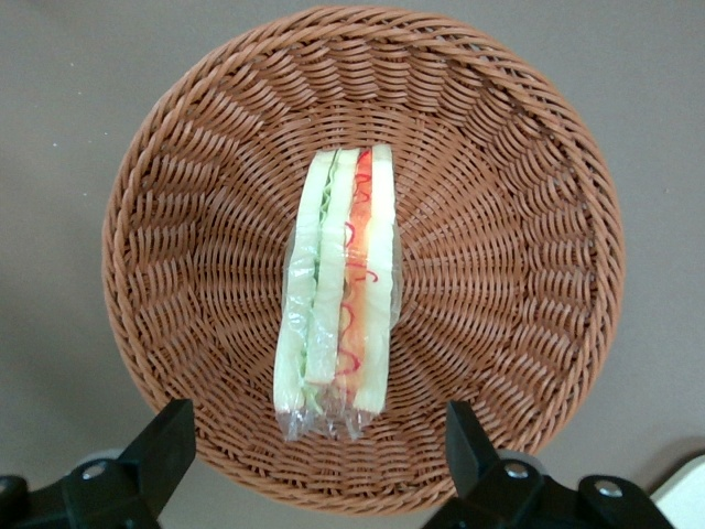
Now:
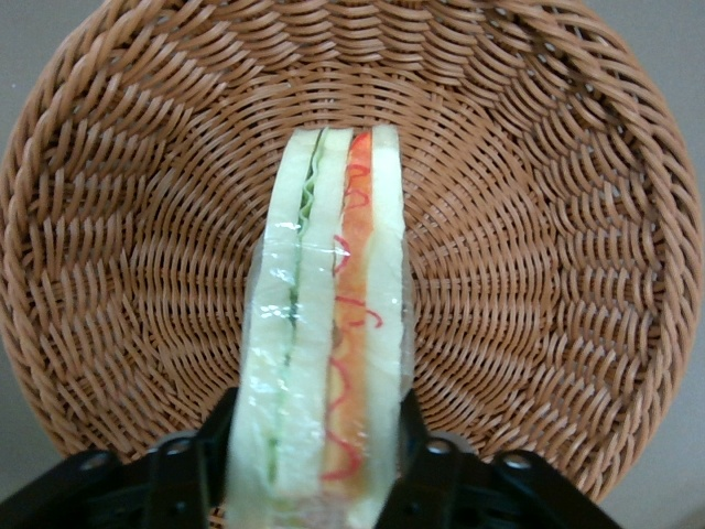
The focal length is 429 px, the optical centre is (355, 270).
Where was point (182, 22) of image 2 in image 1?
[235, 83]
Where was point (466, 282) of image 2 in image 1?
[452, 260]
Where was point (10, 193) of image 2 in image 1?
[118, 208]
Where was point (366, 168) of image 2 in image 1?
[368, 175]
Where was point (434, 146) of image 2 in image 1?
[420, 157]
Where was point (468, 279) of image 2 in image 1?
[454, 257]
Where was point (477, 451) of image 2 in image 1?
[472, 399]
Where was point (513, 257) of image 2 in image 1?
[488, 238]
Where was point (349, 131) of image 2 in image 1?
[356, 150]
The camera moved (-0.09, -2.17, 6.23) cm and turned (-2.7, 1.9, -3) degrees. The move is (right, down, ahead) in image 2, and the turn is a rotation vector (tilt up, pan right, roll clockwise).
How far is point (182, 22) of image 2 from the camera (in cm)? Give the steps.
Match in image 1: (235, 83)
Lens distortion: small
Without the rotation = (235, 83) rotated by (2.7, -1.9, 3) degrees = (227, 50)
Parallax in x = 227 - 182 = 45 px
Pixels from centre = 227 - 355 = -128 px
Depth = (focal length * move right - pixels from centre * move ahead) / parallax = (429 * (-0.09) - (-128) * 6.23) / 45 = (-38.61 - (-797.44)) / 45 = 758.83 / 45 = 16.9 cm
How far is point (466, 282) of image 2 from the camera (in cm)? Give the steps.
Match in image 1: (452, 260)
Lens distortion: small
Without the rotation = (452, 260) rotated by (2.7, -1.9, 3) degrees = (438, 245)
Parallax in y = 245 - 282 = -37 px
Pixels from centre = 245 - 270 = -25 px
Depth = (focal length * move down - pixels from centre * move ahead) / parallax = (429 * (-2.17) - (-25) * 6.23) / (-37) = (-930.93 - (-155.75)) / (-37) = -775.18 / (-37) = 21.0 cm
